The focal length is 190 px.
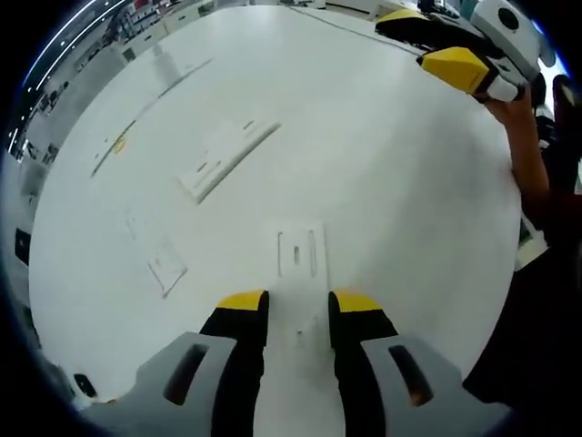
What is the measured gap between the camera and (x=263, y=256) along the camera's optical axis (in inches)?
5.64

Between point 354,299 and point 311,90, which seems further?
point 311,90

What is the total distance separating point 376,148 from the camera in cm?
17.1

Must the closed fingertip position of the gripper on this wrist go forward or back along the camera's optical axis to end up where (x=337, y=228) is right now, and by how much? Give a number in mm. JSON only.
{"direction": "forward", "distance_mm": 24}

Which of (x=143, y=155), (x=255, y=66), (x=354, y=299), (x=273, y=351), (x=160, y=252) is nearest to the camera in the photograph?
(x=354, y=299)

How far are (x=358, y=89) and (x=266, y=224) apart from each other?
20.2cm

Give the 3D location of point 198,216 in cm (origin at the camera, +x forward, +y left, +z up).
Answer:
(15.5, 8.7, -0.3)

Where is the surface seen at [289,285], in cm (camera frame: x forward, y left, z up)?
(13.6, 0.5, -5.4)

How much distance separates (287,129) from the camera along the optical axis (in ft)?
0.590

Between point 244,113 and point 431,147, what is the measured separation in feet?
0.711

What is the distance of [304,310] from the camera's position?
0.129 meters

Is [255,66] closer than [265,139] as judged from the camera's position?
No

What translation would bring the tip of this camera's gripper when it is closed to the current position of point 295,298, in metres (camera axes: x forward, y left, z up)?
(0.008, -0.001, -0.012)

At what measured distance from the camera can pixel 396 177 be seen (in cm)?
16.0

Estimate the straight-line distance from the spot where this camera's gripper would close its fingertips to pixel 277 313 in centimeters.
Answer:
2.7

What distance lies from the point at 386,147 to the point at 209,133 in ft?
0.617

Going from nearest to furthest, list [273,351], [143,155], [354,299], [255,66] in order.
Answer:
[354,299], [273,351], [143,155], [255,66]

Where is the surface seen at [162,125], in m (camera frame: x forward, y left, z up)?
(0.199, 0.187, 0.122)

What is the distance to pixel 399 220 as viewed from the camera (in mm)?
148

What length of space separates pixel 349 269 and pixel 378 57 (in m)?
0.353

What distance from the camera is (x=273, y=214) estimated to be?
0.503ft

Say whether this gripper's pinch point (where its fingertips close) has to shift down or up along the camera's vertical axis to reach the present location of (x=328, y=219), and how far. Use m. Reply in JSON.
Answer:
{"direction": "up", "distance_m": 0.045}

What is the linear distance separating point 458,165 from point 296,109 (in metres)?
0.204

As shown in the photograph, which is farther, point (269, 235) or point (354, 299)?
point (269, 235)

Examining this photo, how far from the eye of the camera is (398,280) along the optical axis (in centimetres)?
13.2

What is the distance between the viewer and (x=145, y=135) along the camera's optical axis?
0.197 m
